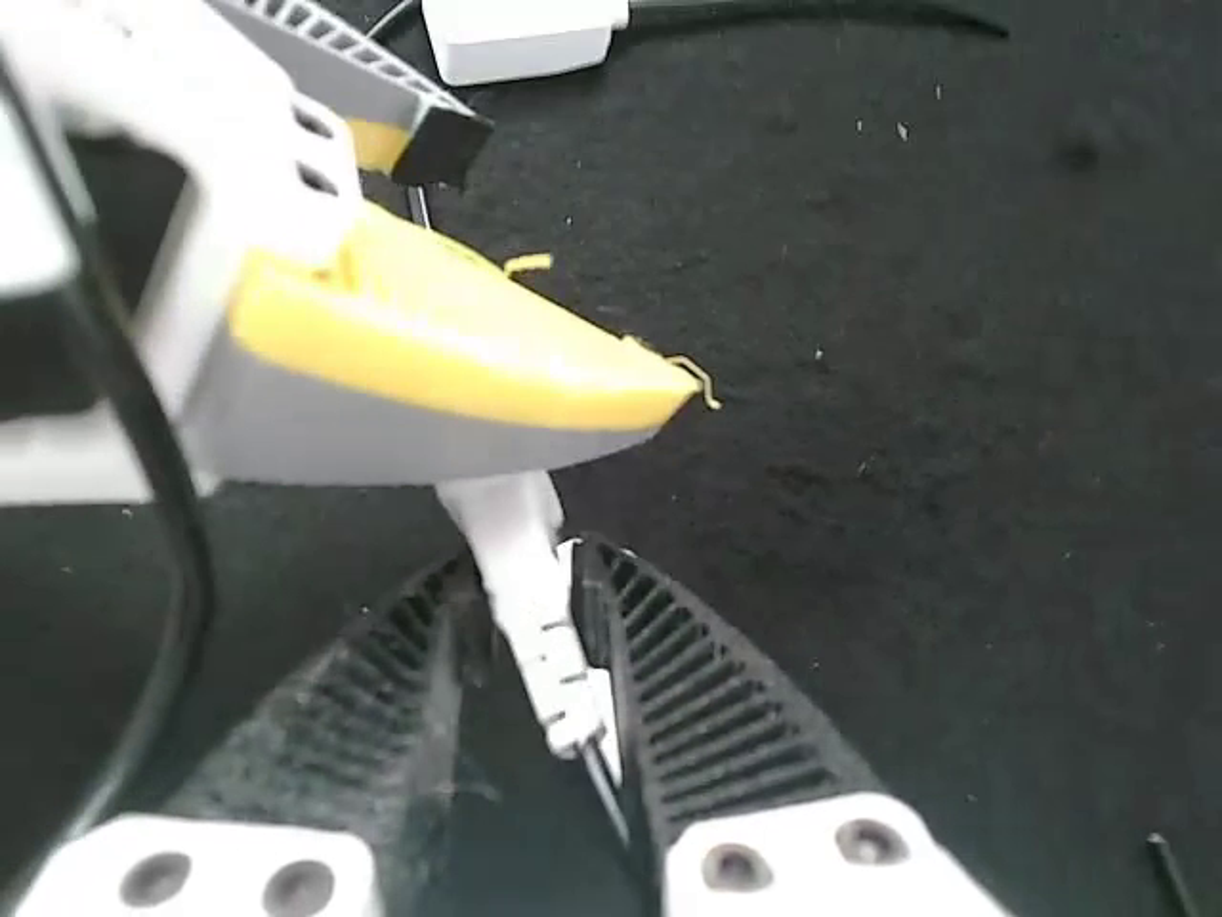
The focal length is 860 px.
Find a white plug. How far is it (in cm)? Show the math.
Position in the image: (485, 39)
Opposite edges: (432, 42), (610, 42)
Apparent size = 610 − 432 = 178 px
Physical size ≈ 4.9 cm
Distance = focal length × physical size ÷ apparent size = 860 × 4.9 ÷ 178 = 23.7 cm
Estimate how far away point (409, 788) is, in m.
0.083
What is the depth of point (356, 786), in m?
0.083
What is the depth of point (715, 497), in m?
0.221
